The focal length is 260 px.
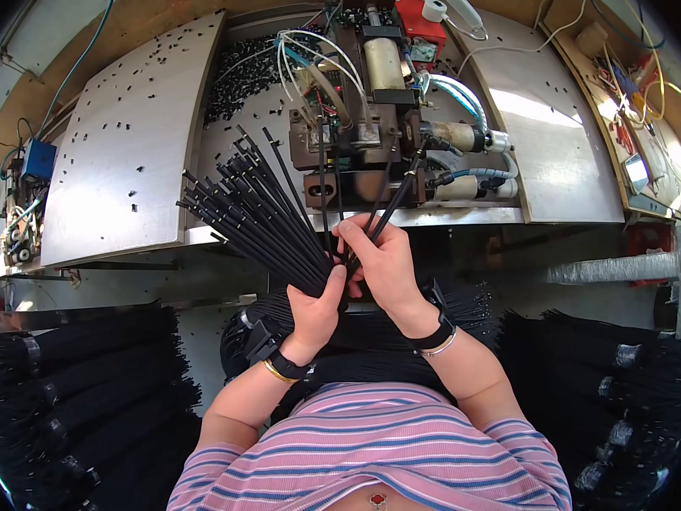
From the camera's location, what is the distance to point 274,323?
0.329 m

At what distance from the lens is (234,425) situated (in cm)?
28.6

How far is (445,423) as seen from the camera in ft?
0.667

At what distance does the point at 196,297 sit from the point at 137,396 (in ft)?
1.968

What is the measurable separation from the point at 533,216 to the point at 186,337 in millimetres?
1312

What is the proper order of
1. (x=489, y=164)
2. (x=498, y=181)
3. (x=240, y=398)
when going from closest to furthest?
(x=498, y=181), (x=240, y=398), (x=489, y=164)

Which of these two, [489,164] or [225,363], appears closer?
[489,164]

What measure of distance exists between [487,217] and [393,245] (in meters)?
0.174

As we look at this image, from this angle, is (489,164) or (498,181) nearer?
(498,181)

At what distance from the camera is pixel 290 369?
12.54 inches

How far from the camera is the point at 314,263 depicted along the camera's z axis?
10.75 inches

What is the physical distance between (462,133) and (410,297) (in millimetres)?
203

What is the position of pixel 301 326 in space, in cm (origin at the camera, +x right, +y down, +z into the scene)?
(-4.9, 8.8, 31.3)

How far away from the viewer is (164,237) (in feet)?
1.024

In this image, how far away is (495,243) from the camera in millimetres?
968

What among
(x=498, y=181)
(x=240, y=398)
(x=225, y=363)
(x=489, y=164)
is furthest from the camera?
(x=225, y=363)

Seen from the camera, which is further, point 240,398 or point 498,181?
point 240,398

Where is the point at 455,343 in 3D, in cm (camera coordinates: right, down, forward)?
(14.3, 10.8, 28.8)

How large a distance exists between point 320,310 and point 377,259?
0.087m

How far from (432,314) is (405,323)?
0.110 ft

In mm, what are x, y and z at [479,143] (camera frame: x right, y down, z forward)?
(171, -138, 268)

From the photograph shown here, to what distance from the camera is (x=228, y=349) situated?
55.0cm

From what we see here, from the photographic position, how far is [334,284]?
0.288 meters
